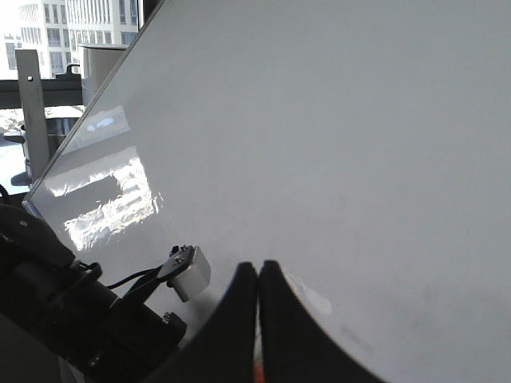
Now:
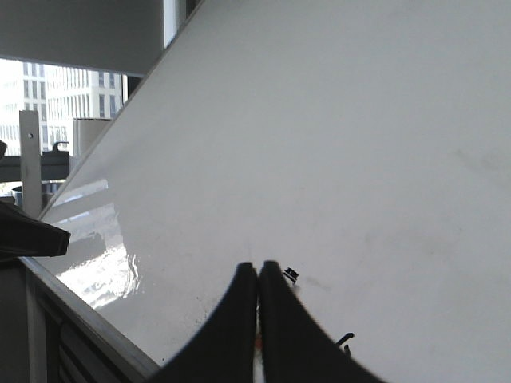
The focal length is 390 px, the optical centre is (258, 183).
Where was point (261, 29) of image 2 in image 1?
out of view
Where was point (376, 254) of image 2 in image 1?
[438, 321]
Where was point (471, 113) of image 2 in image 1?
out of view
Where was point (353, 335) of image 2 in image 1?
out of view
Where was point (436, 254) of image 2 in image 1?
out of view
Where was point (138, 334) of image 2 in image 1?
hidden
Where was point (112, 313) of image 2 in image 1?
hidden
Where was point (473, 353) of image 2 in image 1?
out of view
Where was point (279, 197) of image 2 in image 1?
[313, 205]
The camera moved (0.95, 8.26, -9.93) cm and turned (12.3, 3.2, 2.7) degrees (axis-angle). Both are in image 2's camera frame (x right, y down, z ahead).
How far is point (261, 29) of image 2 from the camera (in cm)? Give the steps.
Match in image 1: out of view, so can't triangulate
Estimated depth ≈ 72.8 cm
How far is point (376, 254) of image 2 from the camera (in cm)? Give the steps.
Match in image 1: (438, 321)
Lens distortion: small
Corrected for the turn = (438, 321) rotated by (-12.3, -3.2, -2.7) degrees = (438, 410)
Parallax in y = 410 - 254 = 156 px
Pixels from centre = 410 - 183 = 227 px
Depth = (focal length * move down - pixels from centre * move ahead) / parallax = (390 * 8.26 - 227 * (-9.93)) / 156 = (3221.4 - (-2254.11)) / 156 = 5475.51 / 156 = 35.1 cm
